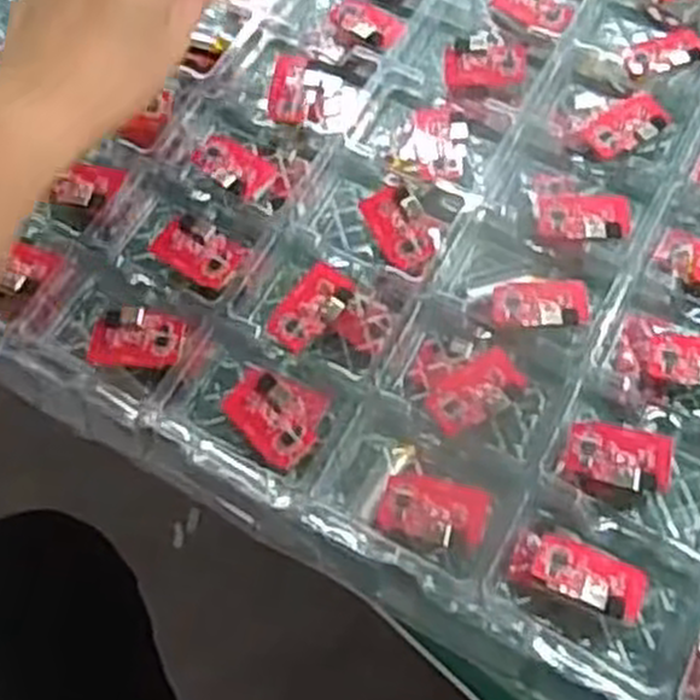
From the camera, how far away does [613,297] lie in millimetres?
352

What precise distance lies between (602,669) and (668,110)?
0.222m

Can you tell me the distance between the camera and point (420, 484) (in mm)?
338

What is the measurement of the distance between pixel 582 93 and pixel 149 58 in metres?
0.190

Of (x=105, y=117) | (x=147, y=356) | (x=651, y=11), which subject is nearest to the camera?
(x=105, y=117)

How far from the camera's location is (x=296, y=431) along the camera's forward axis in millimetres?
348

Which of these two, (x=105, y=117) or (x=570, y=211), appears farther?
(x=570, y=211)

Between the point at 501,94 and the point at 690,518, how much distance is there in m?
0.194

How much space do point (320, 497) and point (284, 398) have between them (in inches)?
1.51

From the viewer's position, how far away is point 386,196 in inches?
14.89

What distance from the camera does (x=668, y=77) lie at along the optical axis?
387 millimetres

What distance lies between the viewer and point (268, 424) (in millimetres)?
350

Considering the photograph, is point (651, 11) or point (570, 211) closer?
point (570, 211)

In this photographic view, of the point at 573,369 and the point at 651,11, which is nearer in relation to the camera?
the point at 573,369

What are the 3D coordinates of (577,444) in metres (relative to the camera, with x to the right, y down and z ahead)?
(0.082, 0.032, 0.337)

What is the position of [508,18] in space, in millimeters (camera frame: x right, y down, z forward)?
(73, -153, 409)

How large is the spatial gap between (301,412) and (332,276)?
54 millimetres

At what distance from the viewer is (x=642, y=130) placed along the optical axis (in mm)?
379

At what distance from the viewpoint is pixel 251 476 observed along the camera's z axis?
352 mm

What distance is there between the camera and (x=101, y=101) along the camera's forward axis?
32.2 cm

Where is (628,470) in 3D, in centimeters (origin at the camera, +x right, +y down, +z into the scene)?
(9.7, 4.0, 33.0)

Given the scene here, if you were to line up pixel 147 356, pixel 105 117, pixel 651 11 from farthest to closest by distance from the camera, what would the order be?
1. pixel 651 11
2. pixel 147 356
3. pixel 105 117

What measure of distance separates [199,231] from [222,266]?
18mm
